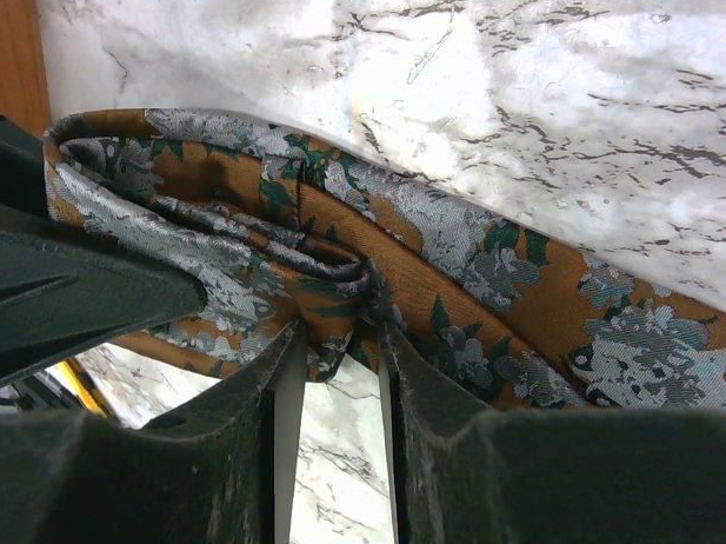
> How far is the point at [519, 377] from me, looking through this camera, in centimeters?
12.0 centimeters.
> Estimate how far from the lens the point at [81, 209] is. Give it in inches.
5.0 inches.
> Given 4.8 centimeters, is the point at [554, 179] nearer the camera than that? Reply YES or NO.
NO.
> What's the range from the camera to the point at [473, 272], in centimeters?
12.3 centimeters.
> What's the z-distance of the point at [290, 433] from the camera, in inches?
4.5 inches.
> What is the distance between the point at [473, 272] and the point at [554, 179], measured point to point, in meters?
0.031 meters.
